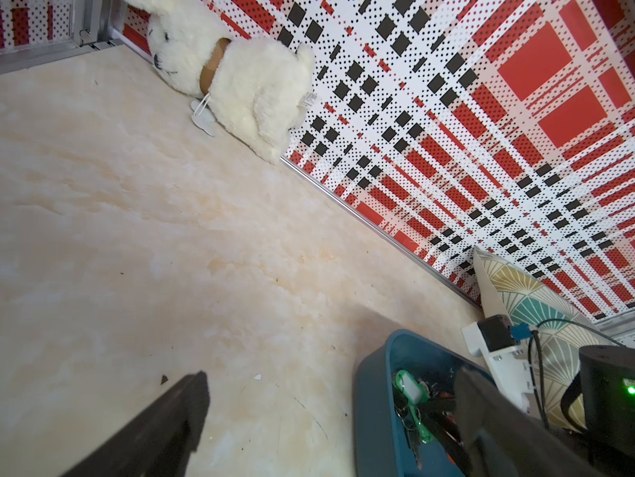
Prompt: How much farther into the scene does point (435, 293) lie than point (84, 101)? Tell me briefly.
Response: Roughly 24.7 centimetres.

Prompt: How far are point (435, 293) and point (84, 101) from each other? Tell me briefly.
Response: approx 60.4 centimetres

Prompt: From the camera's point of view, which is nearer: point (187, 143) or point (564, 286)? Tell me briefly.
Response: The closer one is point (187, 143).

